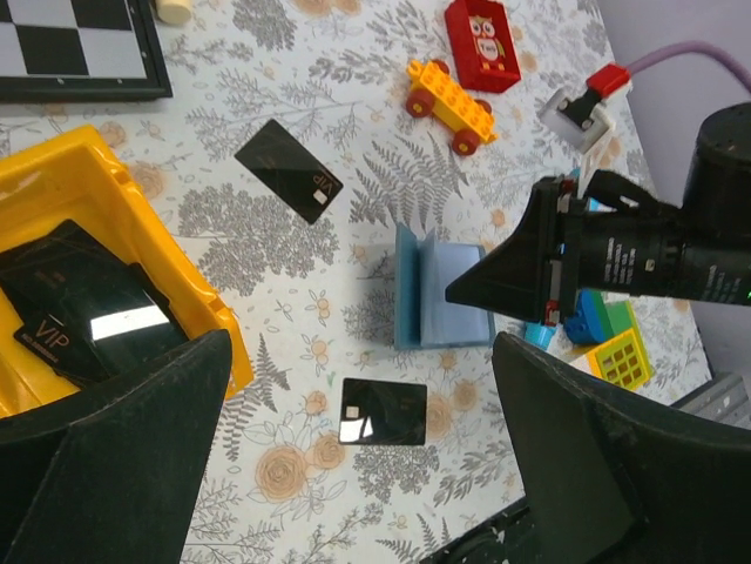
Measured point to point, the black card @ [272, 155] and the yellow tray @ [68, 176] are 16.1 cm apart.
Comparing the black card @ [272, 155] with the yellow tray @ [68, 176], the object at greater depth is the black card.
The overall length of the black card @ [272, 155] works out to 8.4 cm.
